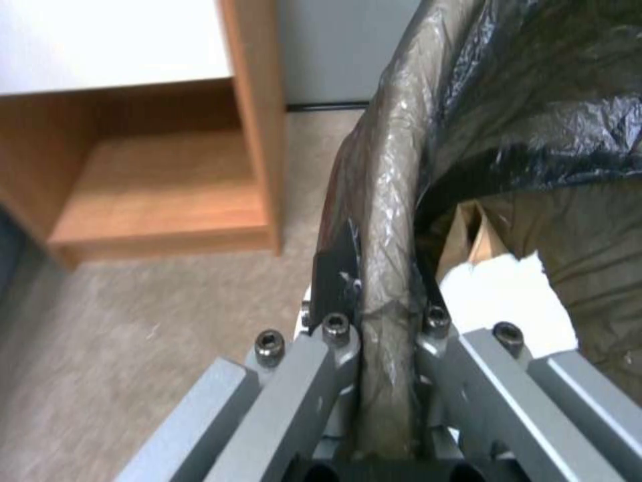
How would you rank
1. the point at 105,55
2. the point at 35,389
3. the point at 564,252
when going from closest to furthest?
the point at 564,252 < the point at 105,55 < the point at 35,389

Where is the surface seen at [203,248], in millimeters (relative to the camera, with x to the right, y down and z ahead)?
(-211, 3, 596)

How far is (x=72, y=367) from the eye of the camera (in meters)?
0.52

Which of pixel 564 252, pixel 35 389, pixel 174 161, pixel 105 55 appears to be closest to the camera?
pixel 564 252

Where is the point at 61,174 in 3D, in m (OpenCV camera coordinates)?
(-0.457, -0.096, 0.574)

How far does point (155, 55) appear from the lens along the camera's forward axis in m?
0.36

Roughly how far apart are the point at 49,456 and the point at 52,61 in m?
0.40

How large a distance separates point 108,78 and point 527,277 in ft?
1.47

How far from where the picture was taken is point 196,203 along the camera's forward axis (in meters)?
0.57

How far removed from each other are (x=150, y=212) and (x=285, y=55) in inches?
14.61

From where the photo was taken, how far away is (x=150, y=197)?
58.7cm

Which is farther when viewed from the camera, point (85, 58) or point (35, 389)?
point (35, 389)

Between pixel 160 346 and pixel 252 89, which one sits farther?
pixel 160 346

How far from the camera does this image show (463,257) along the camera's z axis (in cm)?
26.1

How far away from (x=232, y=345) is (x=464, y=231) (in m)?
0.39

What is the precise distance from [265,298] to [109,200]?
0.32 meters

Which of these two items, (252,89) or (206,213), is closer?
(252,89)

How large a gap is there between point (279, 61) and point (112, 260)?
17.60 inches

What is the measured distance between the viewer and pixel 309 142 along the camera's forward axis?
73.7 cm

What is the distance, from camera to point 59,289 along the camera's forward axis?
1.907 ft

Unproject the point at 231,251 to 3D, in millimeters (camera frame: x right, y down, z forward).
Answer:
(-163, 7, 606)

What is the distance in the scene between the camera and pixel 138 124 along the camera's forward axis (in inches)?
26.82

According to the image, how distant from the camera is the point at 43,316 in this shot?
55.8 cm
